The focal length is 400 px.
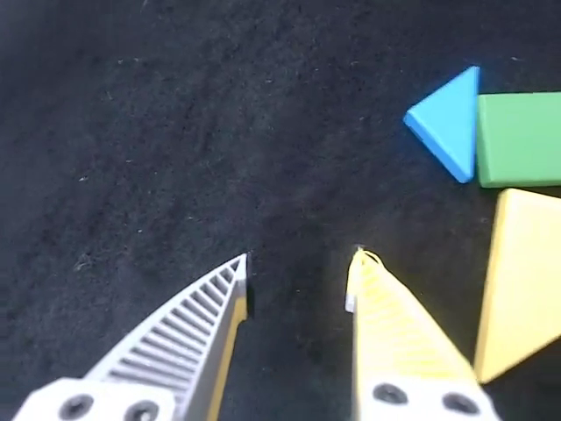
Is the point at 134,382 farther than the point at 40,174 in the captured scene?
No

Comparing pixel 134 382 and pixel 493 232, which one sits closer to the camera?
pixel 134 382

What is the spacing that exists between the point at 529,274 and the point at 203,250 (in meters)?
0.114

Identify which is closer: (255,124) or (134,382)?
(134,382)

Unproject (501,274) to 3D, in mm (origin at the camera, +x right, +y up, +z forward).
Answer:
(79, -23, 136)

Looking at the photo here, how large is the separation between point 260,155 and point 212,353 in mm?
86

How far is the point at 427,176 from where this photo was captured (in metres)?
0.151

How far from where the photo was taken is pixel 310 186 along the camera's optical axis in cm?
15.4

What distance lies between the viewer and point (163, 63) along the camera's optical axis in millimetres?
171

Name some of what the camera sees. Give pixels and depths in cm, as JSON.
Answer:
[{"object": "blue triangle", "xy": [451, 123], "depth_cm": 14.8}]

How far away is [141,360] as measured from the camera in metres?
0.086

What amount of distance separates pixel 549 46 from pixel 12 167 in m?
0.227

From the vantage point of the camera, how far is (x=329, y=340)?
14.1 cm

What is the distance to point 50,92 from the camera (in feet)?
0.566

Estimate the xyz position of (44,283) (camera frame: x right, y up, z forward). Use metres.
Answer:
(-0.087, -0.030, 0.154)

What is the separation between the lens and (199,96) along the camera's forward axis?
166mm

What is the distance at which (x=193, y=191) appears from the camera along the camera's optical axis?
0.157 metres

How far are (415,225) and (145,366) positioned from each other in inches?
4.13
